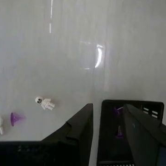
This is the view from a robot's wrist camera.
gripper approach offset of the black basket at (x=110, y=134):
15.0 cm.
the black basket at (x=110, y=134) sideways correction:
1.8 cm to the right.
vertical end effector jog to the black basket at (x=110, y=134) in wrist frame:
14.0 cm down.
